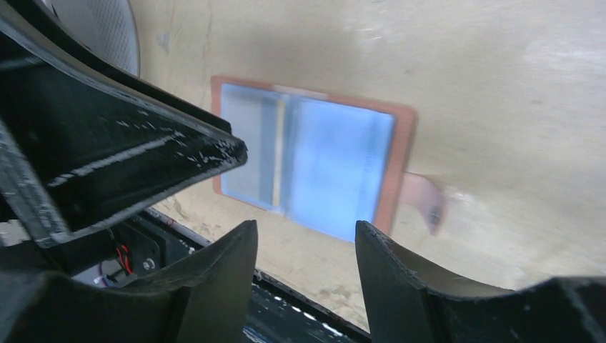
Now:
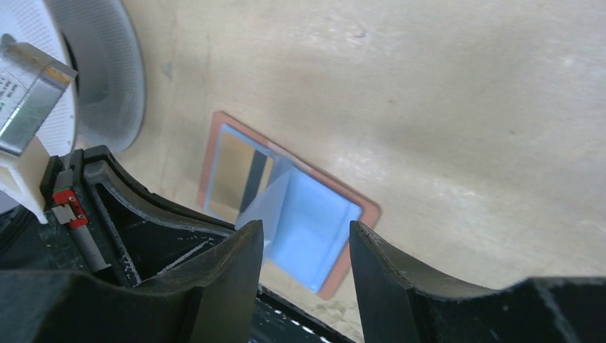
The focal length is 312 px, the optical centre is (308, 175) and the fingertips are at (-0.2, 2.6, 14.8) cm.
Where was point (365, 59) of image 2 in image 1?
[382, 26]
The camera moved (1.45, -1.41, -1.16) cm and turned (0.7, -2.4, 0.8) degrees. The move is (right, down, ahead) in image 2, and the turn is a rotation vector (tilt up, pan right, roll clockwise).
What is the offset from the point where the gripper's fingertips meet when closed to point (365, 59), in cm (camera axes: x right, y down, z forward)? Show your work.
In image 1: (382, 26)
Lens distortion: small
With the camera's turn undone = (382, 26) rotated by (-0.7, 2.4, -0.8) degrees = (393, 28)
Parallax in y = 28 − 59 = -31 px
Pixels from centre = 28 − 175 = -147 px
Depth = (focal length × move down − pixels from centre × move ahead) ÷ parallax = (312 × (-1.41) − (-147) × (-1.16)) ÷ (-31) = (-439.92 − 170.52) ÷ (-31) = -610.44 ÷ (-31) = 19.7 cm
Right of the camera = (x − centre x) × depth ÷ focal length = (365 − 308) × 19.7 ÷ 312 = 3.6 cm
Down from the camera = (y − centre y) × depth ÷ focal length = (59 − 175) × 19.7 ÷ 312 = -7.3 cm
From the fingertips = (right, down, depth) − fingertips = (3.6, -7.3, 19.7) − (-0.2, 2.6, 14.8) = (3.8, -9.9, 4.9) cm
Between the fingers? no
